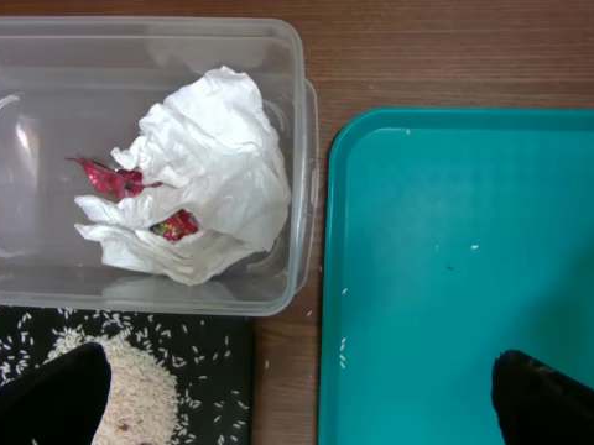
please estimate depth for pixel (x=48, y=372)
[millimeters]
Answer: About 76 mm
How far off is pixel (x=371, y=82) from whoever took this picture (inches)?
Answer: About 13.5 in
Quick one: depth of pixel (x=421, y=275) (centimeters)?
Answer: About 33.6 cm
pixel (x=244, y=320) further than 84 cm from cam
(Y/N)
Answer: N
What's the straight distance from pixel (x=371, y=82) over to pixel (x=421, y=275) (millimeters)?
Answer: About 170 mm
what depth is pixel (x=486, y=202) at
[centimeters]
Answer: About 33.2 cm
